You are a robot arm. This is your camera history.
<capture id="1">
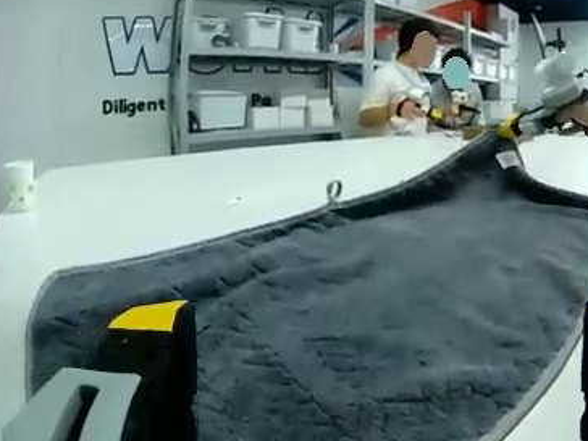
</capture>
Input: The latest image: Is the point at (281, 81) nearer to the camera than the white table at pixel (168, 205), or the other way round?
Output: The white table at pixel (168, 205)
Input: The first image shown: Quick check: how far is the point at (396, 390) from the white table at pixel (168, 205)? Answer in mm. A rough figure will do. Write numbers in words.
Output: Four hundred sixty-six millimetres
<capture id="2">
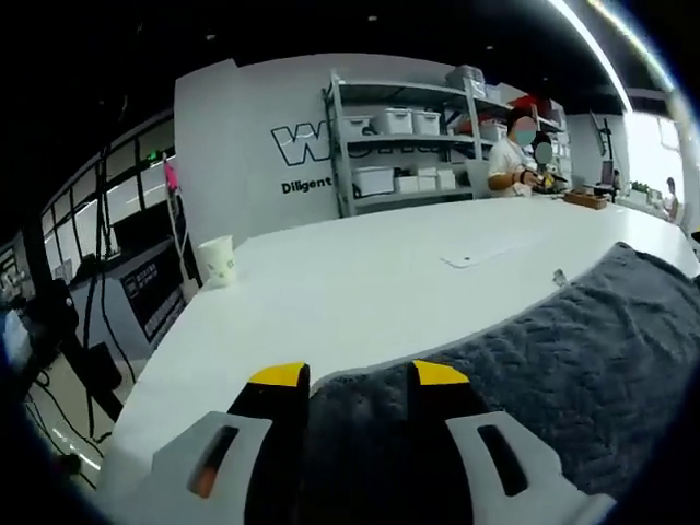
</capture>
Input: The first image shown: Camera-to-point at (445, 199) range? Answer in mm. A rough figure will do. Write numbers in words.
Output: Four hundred seventy-five millimetres
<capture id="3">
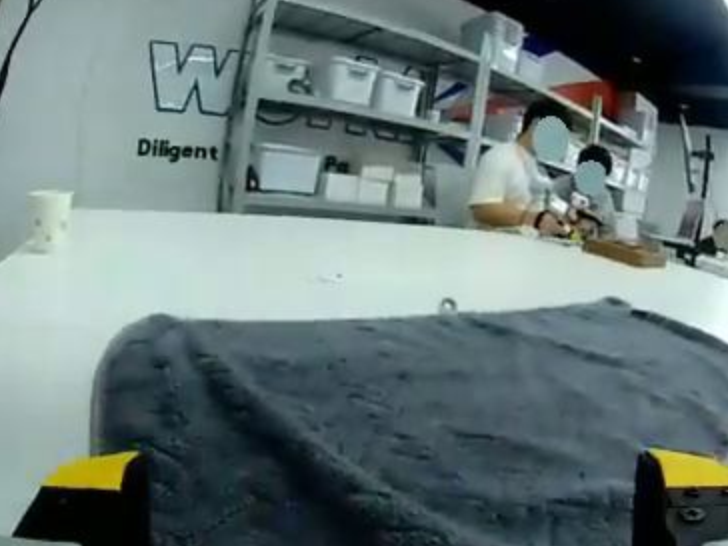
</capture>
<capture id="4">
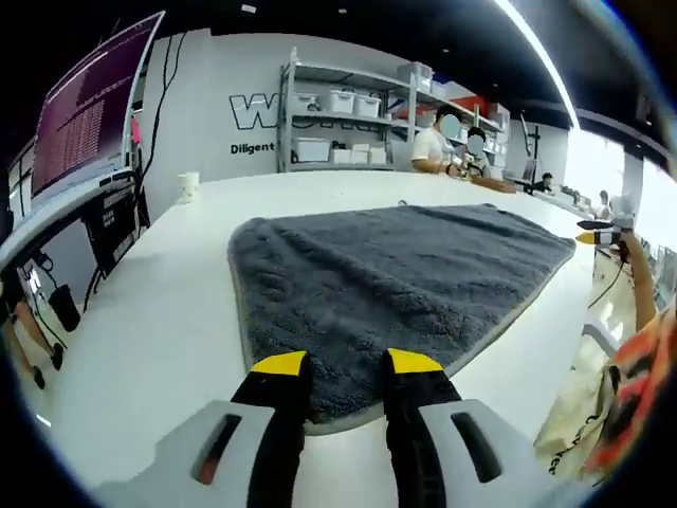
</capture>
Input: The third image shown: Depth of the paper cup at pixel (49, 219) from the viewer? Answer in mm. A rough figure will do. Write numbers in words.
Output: Four hundred sixty-nine millimetres
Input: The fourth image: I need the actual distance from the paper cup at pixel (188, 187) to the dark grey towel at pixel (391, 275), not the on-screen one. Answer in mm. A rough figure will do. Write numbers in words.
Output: Five hundred eighty-four millimetres
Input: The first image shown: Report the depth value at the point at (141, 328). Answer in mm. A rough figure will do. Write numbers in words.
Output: One hundred millimetres
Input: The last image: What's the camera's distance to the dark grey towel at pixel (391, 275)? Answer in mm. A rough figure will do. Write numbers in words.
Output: Two hundred ten millimetres
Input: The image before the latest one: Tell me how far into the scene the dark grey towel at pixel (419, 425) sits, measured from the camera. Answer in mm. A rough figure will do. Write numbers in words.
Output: Two hundred forty-two millimetres
